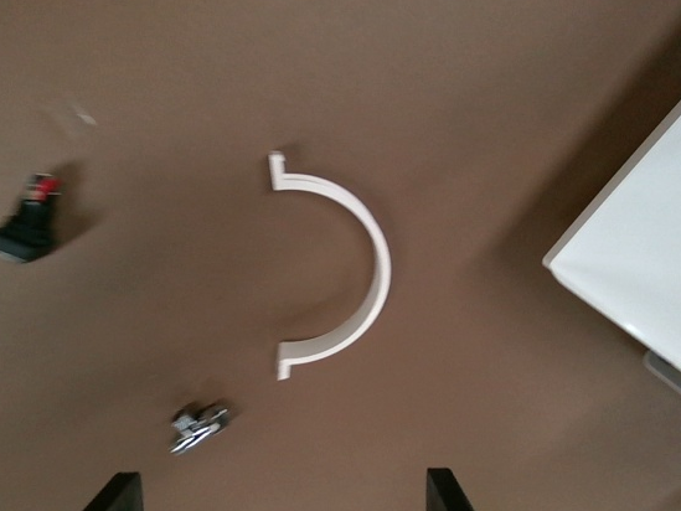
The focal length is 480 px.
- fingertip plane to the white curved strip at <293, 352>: 26.0 cm
